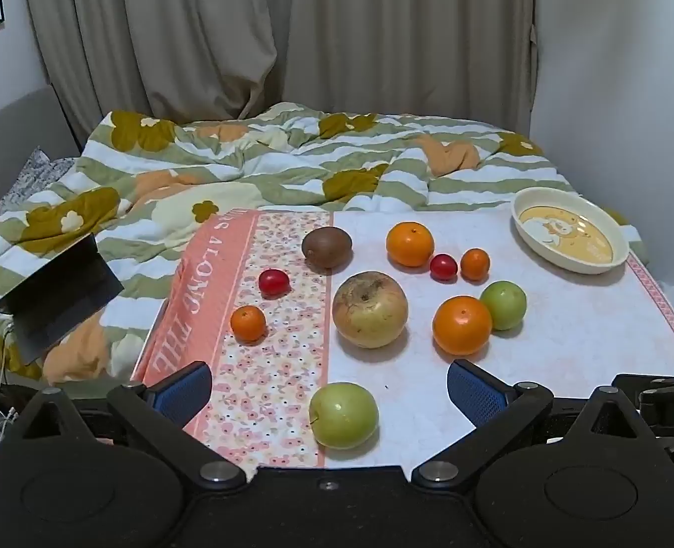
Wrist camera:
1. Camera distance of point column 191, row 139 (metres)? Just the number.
1.082
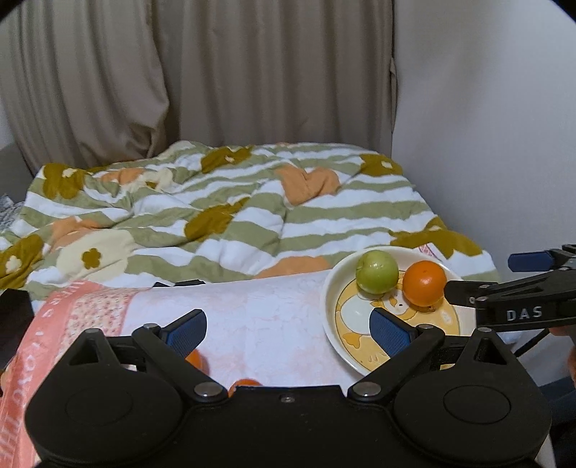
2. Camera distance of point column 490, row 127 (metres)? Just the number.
0.587
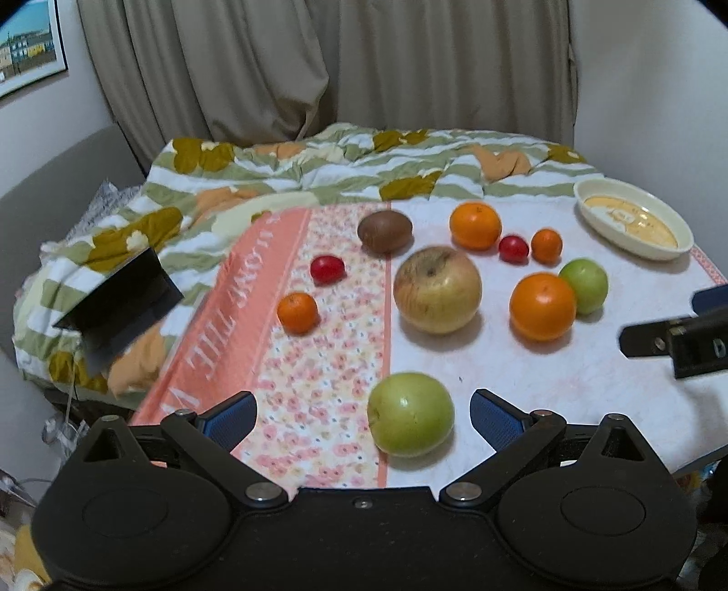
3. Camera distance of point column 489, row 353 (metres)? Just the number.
0.261
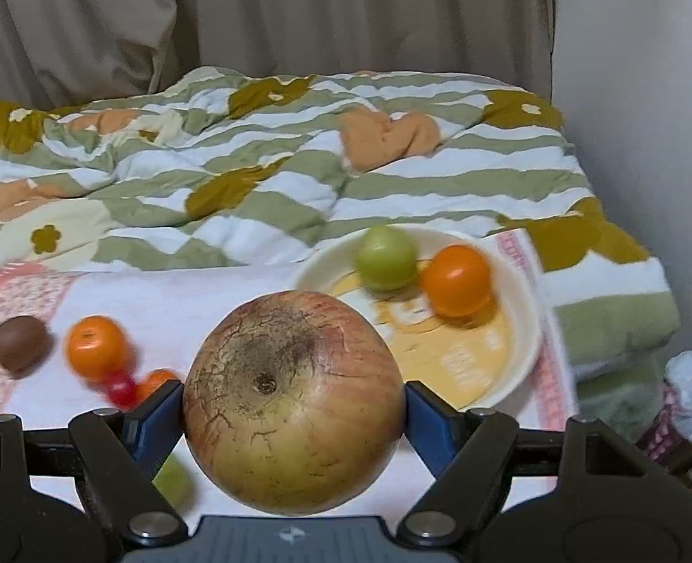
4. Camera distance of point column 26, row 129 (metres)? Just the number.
0.981
